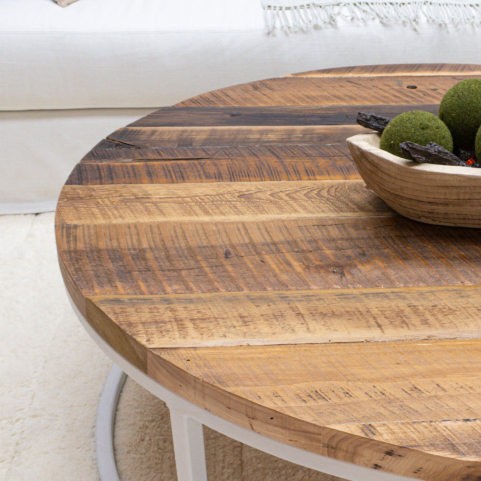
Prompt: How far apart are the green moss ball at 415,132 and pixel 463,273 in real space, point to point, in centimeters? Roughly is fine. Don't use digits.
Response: twenty centimetres

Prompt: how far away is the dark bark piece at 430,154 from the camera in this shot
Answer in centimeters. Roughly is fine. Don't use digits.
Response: one hundred centimetres

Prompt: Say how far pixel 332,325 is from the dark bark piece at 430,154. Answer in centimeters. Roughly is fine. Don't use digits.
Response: twenty-seven centimetres

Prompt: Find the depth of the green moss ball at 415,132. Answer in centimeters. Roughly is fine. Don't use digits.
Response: one hundred three centimetres

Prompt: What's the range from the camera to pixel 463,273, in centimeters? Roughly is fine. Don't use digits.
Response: ninety-seven centimetres

